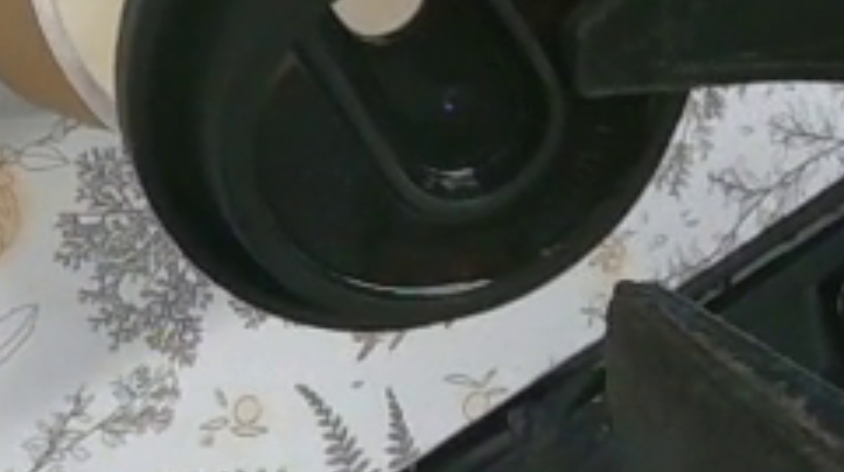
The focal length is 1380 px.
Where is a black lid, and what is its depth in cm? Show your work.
Location: (411, 176)
Endpoints: (122, 94), (569, 11)
Size in the image = √((569 − 122)² + (94 − 11)²) = 455 px
Actual size ≈ 6.2 cm
Distance = focal length × actual size / size in the image = 1380 × 6.2 / 455 = 18.8 cm
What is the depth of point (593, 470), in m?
0.408
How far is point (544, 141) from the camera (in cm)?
19.5
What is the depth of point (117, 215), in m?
0.328
